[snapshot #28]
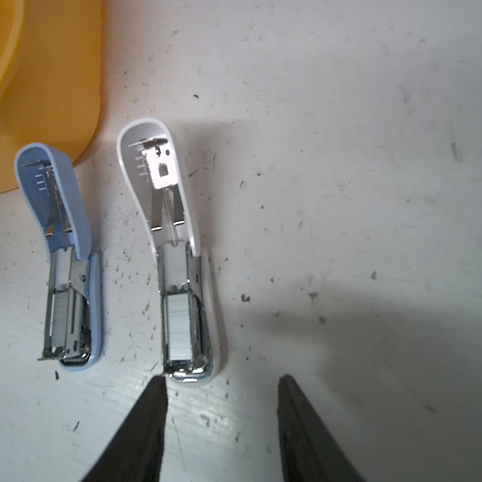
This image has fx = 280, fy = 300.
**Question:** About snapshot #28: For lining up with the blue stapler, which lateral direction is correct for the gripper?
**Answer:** left

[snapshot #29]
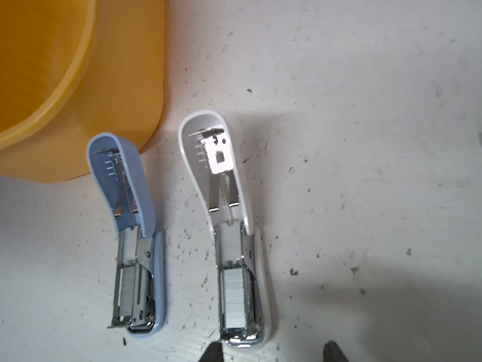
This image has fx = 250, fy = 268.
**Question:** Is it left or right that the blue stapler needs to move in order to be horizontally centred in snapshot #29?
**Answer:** right

